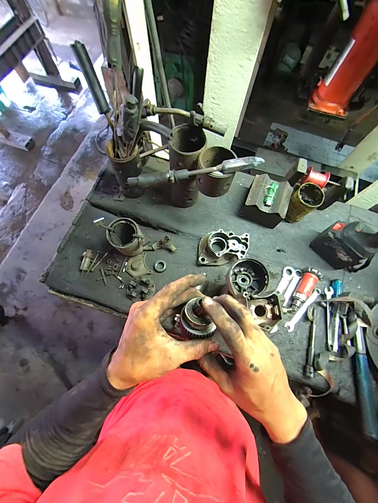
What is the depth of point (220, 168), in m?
0.407
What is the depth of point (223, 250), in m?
0.568
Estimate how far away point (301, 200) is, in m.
0.574
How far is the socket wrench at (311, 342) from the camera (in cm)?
53.7
